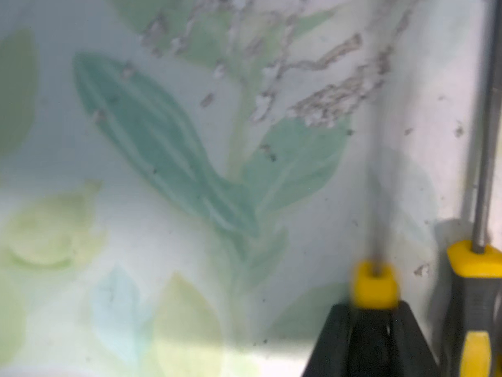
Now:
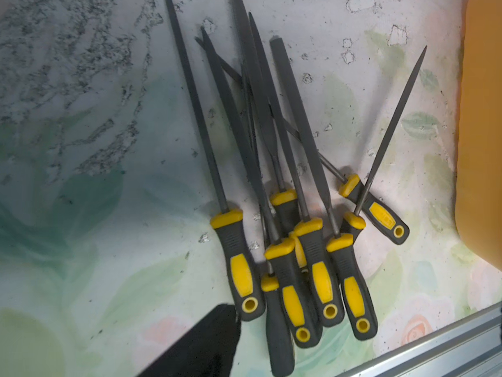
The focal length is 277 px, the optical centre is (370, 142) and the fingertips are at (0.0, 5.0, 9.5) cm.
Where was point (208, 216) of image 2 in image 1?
[442, 239]
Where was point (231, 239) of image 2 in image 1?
[479, 301]
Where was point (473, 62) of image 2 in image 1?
out of view
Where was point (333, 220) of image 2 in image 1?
out of view
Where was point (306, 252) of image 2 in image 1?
out of view
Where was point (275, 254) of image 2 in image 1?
out of view
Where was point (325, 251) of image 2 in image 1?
out of view
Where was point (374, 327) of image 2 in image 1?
out of view
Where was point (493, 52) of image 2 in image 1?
out of view
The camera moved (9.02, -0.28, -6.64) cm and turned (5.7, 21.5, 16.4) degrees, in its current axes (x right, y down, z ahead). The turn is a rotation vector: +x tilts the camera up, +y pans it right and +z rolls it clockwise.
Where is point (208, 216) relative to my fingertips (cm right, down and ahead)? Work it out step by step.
Same point in image 1: (442, 239)
Lens distortion: small
With the camera's turn undone = (442, 239) rotated by (-5.7, -21.5, -16.4) degrees = (367, 256)
Shift in x = 367 - 208 = 159 px
Pixels from centre = 367 - 370 = -3 px
Depth = (focal length × move right - pixels from centre × move ahead) / shift = (277 × 9.02 - (-3) × (-6.64)) / 159 = (2498.54 - 19.92) / 159 = 2478.62 / 159 = 15.6 cm
Right of the camera ≈ -9.1 cm
Down from the camera ≈ 3.8 cm
Offset = (right, down, depth) - fingertips = (-9.1, 3.8, 15.6) - (0.0, 5.0, 9.5) = (-9.1, -1.2, 6.1) cm
Between the fingers? no
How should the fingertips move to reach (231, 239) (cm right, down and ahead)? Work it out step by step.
Same point in image 1: (479, 301)
Lens distortion: small
With the camera's turn undone = (479, 301) rotated by (-5.7, -21.5, -16.4) degrees = (415, 299)
Shift in x = 415 - 231 = 184 px
Pixels from centre = 415 - 370 = 45 px
Depth = (focal length × move right - pixels from centre × move ahead) / shift = (277 × 9.02 - 45 × (-6.64)) / 184 = (2498.54 - (-298.8)) / 184 = 2797.34 / 184 = 15.2 cm
Right of the camera ≈ -7.6 cm
Down from the camera ≈ 4.9 cm
Offset = (right, down, depth) - fingertips = (-7.6, 4.9, 15.2) - (0.0, 5.0, 9.5) = (-7.6, -0.1, 5.7) cm
Between the fingers? no
